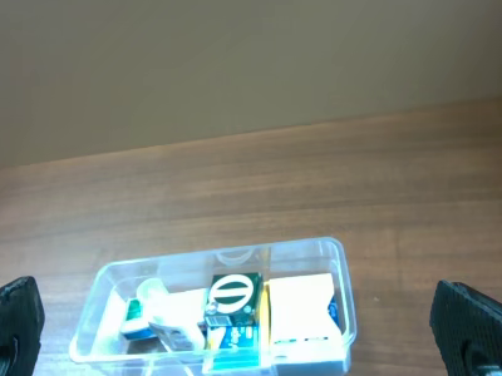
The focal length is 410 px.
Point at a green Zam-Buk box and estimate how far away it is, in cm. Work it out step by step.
Location: (232, 301)
Endpoints: (207, 300), (259, 300)
Span in the image = 259 - 207 = 52 px
Real span: about 6.4 cm
Depth = focal length * real span / span in the image = 410 * 6.4 / 52 = 50.5 cm
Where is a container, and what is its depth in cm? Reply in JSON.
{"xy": [314, 256], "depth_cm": 50.0}
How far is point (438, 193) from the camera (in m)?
0.620
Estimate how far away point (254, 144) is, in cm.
82.9
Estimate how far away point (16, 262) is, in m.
0.733
